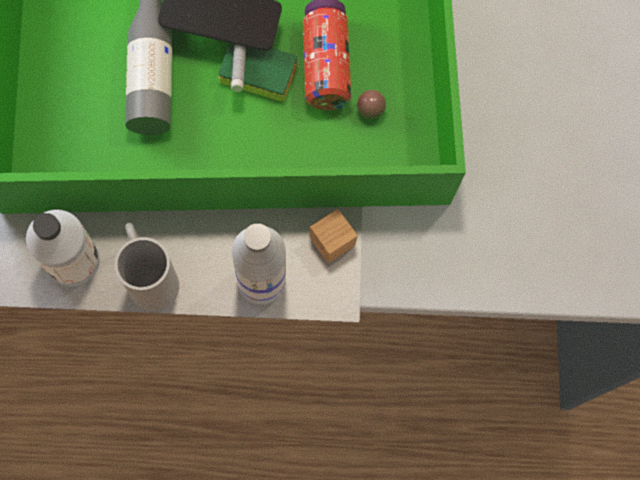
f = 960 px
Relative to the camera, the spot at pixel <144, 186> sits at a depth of 1.20m.
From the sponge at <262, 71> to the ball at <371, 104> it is 0.16m.
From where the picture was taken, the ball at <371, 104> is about 1.30m away.
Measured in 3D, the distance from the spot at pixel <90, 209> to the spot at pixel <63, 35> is 0.27m.
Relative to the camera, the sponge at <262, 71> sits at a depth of 1.32m.
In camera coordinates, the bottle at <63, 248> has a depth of 1.14m.
